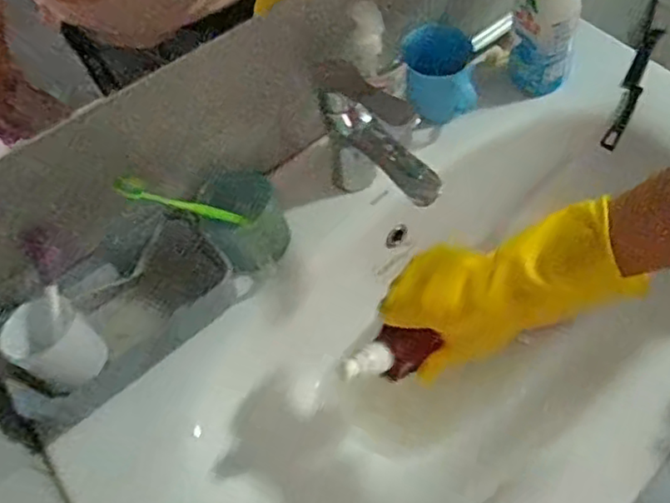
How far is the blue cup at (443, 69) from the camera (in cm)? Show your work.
Endpoints: (438, 23), (438, 127)
Physical size ~ 12.4 cm
Size in the image = 127 - 23 = 104 px
Focal length ~ 620 px
Depth = focal length * physical size / size in the image = 620 * 12.4 / 104 = 73.9 cm
